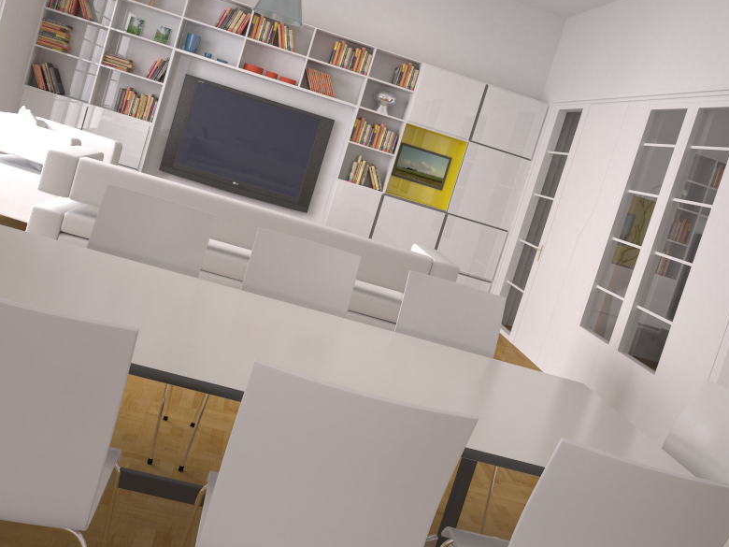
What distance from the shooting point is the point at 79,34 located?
341 inches

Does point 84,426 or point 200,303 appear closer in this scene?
point 84,426

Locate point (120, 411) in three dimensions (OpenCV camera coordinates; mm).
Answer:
(-1053, 595, 3632)

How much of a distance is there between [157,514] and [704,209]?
414cm

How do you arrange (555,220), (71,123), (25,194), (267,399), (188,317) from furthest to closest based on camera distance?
1. (71,123)
2. (555,220)
3. (25,194)
4. (188,317)
5. (267,399)

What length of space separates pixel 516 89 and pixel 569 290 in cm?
313

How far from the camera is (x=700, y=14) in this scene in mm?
6147

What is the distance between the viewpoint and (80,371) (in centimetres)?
162

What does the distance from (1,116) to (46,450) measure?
5191mm

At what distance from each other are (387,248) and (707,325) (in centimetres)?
201

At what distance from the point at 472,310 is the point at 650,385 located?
227cm

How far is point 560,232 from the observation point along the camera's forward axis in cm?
775

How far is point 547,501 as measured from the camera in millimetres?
1808

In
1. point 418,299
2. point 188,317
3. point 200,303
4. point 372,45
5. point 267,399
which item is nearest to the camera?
point 267,399

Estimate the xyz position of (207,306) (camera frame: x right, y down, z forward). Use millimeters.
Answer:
(-531, 110, 2832)

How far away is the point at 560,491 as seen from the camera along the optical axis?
1.79 m

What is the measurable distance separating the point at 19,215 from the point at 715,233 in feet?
16.2

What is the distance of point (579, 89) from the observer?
325 inches

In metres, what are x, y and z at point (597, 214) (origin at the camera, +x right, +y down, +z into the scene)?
(1.99, -0.50, 7.03)

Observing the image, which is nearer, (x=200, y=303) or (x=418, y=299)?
(x=200, y=303)

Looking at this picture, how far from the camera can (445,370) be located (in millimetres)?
2948

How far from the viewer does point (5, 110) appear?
8127 millimetres

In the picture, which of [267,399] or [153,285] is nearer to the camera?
[267,399]
